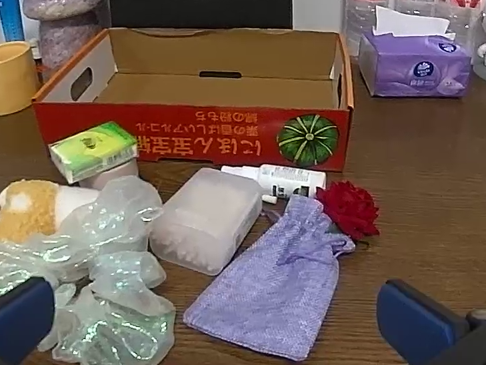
> Which side border of the image, right or left, has more space between it and the green tissue pack at pixel (x=94, y=149)?
Right.
> To set a block down between the purple tissue pack at pixel (x=414, y=65) and the plush toy in the image, which side of the purple tissue pack at pixel (x=414, y=65) should it go on, left or right?
Left.
> Which side of the green tissue pack at pixel (x=94, y=149), left or right, should a spoon go if it must sit between the green tissue pack at pixel (x=94, y=149) and the lilac drawstring pouch in the picture?
Right.
> Stitching this image onto the right end of a panorama, would the plush toy sit nearer the stitch line than the far edge?
Yes.
